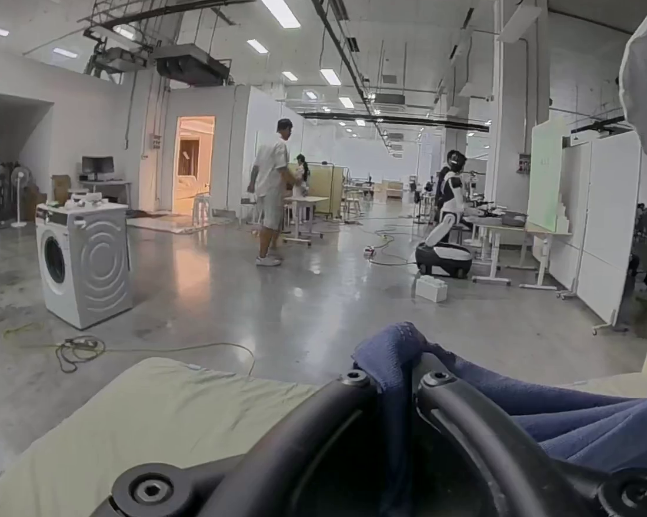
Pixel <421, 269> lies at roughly 4.03 metres from the camera.
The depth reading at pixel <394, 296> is 3.37 metres.
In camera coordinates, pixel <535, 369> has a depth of 1.84 metres.
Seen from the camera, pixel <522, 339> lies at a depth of 2.28 metres.
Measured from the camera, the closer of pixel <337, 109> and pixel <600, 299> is pixel <600, 299>.
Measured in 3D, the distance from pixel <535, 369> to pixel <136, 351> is 2.60 metres.
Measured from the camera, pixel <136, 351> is 2.00 metres away.
